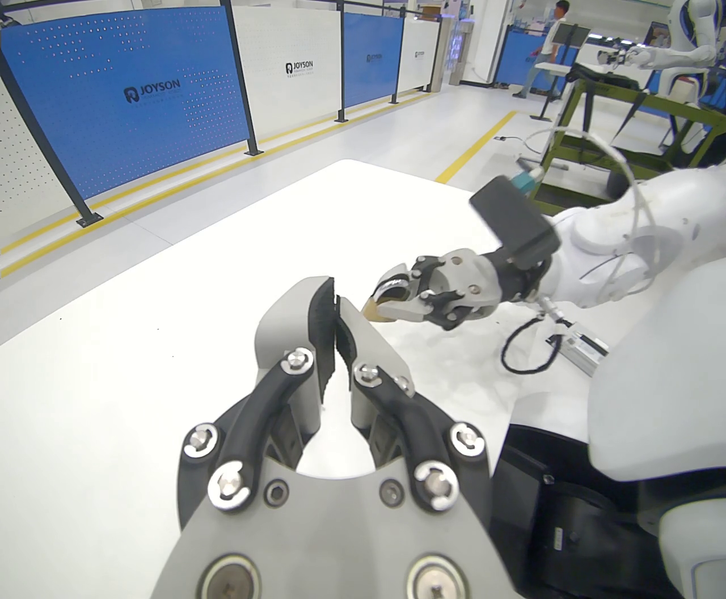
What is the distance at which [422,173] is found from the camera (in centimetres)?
230.5

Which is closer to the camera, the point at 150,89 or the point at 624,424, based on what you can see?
the point at 624,424

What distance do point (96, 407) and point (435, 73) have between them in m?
6.104

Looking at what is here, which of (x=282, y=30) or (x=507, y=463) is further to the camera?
(x=282, y=30)

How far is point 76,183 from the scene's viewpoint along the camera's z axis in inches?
60.89

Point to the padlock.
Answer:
(373, 310)

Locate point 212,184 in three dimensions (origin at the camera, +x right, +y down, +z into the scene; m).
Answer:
(-0.991, -0.897, 2.019)

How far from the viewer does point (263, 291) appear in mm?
421

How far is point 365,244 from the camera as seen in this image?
20.12 inches

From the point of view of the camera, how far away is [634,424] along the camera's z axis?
20.5cm

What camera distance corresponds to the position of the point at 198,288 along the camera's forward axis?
424mm

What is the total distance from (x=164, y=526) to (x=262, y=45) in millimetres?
3073

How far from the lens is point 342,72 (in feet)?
9.886

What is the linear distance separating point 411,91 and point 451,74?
3.729ft

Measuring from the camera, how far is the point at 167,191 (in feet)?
6.286

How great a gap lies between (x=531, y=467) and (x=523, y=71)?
22.646ft

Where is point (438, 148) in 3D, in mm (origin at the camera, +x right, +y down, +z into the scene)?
(978, -1589, 2742)

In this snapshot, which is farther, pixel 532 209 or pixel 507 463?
pixel 507 463
